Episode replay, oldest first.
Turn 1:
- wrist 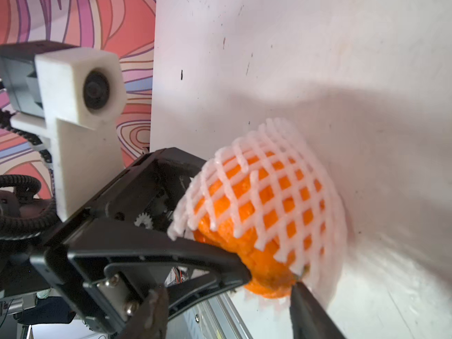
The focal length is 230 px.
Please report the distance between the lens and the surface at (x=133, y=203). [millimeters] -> 154
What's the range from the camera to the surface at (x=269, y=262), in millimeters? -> 105
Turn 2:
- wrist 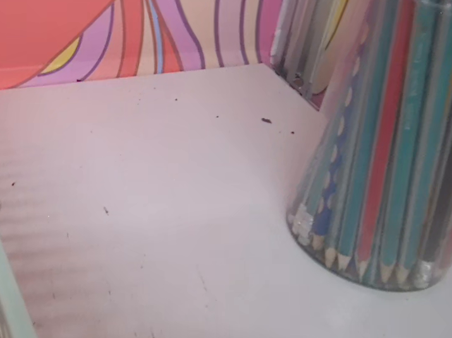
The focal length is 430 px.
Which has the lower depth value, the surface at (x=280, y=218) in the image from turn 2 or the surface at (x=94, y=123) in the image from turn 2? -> surface at (x=280, y=218) in the image from turn 2
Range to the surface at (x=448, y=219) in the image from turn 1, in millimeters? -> 92
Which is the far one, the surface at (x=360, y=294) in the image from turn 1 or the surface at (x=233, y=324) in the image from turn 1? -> surface at (x=233, y=324) in the image from turn 1
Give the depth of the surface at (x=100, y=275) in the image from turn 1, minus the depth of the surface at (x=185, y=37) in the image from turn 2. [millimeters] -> -343
